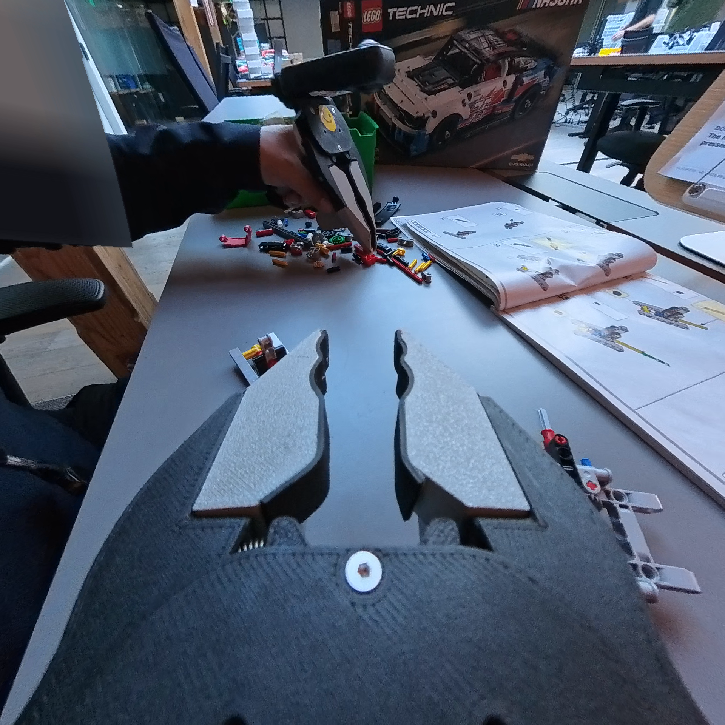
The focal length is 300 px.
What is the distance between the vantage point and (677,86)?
1.378m

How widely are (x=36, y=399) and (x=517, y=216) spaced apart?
168.2 centimetres

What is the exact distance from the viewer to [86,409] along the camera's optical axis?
36.0cm

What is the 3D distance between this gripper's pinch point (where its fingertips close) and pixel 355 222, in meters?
0.251

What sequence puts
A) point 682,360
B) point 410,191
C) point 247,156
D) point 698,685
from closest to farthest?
point 698,685 < point 682,360 < point 247,156 < point 410,191

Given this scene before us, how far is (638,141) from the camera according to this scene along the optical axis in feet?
5.797

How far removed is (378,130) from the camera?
676 millimetres

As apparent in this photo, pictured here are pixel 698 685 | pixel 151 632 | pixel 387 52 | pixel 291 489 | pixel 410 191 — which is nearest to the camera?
pixel 151 632

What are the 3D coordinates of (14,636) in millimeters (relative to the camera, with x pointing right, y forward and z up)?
(-201, 176, -159)

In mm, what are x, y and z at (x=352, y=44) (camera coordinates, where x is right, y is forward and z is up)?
(-20, 588, 614)

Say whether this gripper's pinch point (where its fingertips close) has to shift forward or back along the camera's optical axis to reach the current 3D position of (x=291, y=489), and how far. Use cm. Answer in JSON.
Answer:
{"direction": "back", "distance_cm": 8.6}

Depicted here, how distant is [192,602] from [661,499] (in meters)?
0.231

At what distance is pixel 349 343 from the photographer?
27.5 cm

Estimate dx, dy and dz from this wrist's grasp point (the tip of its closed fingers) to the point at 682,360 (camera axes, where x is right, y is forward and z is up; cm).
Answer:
(24.9, 8.3, -1.2)

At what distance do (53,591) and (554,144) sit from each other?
5033 mm

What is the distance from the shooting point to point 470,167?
66.6cm

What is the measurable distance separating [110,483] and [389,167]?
760mm

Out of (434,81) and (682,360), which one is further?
(434,81)

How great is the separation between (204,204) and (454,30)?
0.560 m

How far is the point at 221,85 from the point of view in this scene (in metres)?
2.671

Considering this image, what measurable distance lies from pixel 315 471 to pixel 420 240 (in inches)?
15.76

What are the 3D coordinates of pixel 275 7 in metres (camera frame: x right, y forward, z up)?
(-1.416, 4.968, 5.795)

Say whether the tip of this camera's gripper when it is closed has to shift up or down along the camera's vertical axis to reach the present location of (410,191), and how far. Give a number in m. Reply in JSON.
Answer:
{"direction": "up", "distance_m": 0.309}

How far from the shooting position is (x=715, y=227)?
0.414 metres

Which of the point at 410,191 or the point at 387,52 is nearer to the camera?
the point at 387,52

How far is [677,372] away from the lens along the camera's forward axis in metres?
0.228

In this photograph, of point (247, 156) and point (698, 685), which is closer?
point (698, 685)
